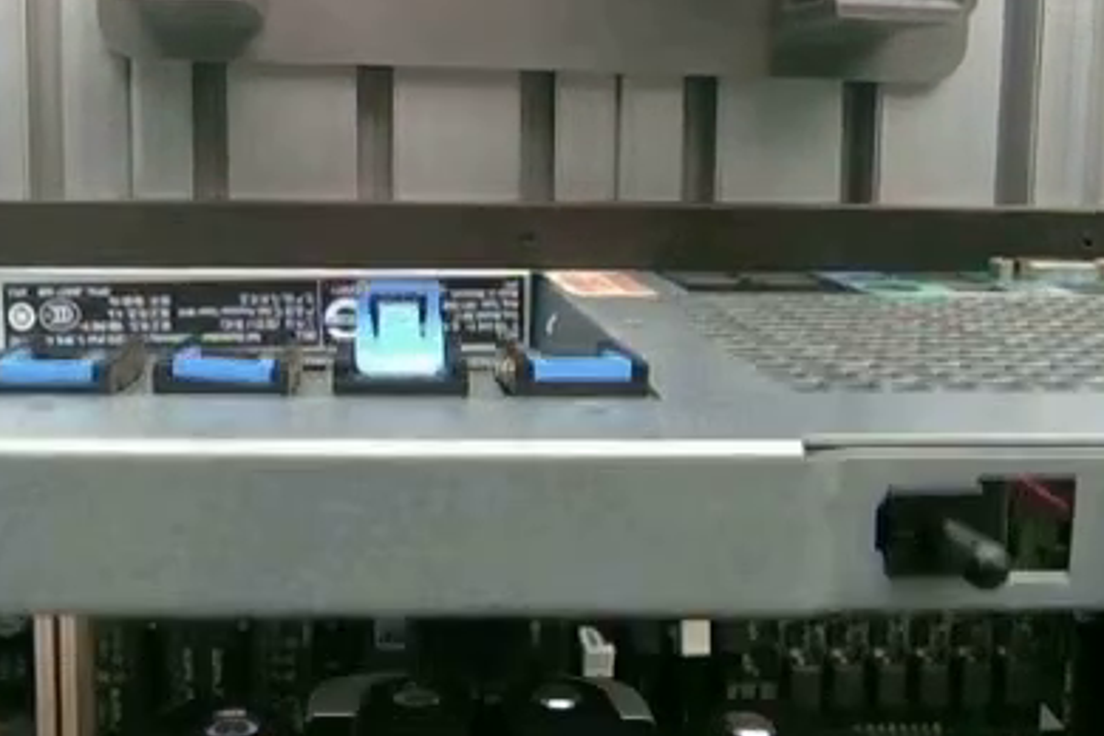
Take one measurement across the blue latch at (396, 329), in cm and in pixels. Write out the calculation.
Real size ≈ 1.1 cm
Edges: (358, 329), (445, 329)
Size in pixels = 445 - 358 = 87 px
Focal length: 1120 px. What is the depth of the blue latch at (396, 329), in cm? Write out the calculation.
Distance = focal length × real size / size in pixels = 1120 × 1.1 / 87 = 14.2 cm
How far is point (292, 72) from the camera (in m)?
0.269
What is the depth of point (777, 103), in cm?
27.4
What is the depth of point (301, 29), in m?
0.264
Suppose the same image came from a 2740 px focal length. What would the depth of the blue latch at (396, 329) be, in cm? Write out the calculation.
Distance = focal length × real size / size in pixels = 2740 × 1.1 / 87 = 34.6 cm
